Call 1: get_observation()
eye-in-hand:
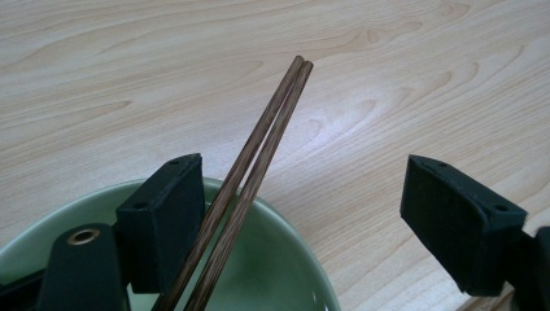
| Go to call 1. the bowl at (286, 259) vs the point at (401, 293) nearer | The bowl at (286, 259). |
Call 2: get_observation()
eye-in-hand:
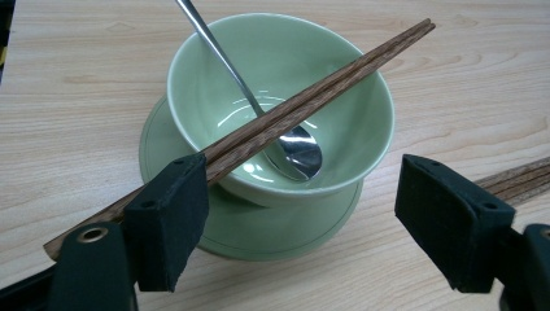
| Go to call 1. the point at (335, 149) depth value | 19.6 cm. |
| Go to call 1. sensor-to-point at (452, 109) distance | 22.5 cm. |
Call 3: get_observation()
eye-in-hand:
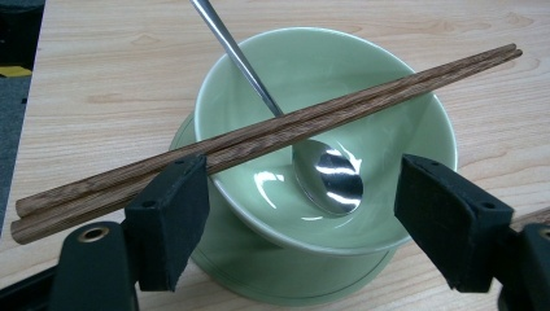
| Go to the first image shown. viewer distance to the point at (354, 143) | 20.0 cm. |
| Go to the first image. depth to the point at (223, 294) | 14.1 cm. |
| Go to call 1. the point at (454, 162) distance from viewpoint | 20.6 cm. |
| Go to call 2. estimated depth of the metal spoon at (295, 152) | 17.4 cm. |
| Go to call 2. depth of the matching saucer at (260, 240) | 17.0 cm. |
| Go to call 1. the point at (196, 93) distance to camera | 19.7 cm. |
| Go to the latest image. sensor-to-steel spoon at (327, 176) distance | 15.3 cm. |
